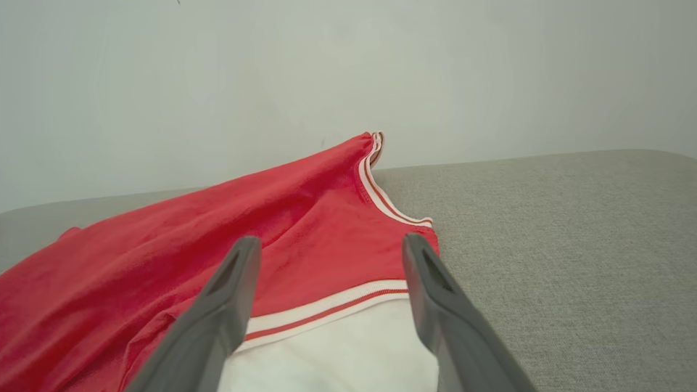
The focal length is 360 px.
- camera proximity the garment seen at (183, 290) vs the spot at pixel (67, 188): The garment seen at (183, 290)
